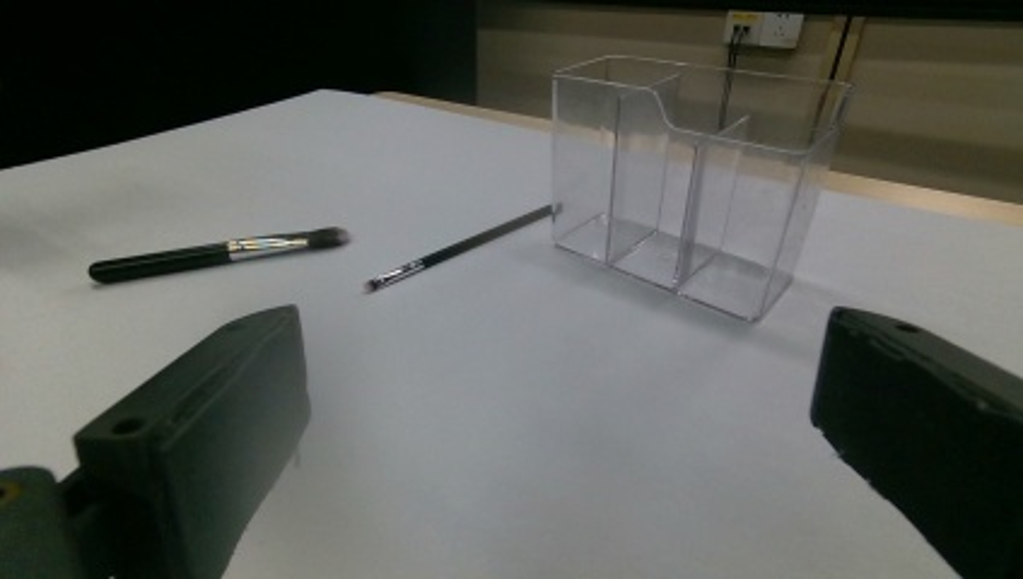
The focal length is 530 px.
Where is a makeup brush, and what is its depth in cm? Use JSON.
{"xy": [218, 254], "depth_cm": 31.1}
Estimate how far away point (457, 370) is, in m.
0.23
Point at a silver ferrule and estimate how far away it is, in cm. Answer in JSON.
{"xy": [261, 247], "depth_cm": 32.1}
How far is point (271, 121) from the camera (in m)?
0.57
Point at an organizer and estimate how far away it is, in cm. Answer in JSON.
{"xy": [693, 145], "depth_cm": 22.9}
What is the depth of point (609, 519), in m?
0.17
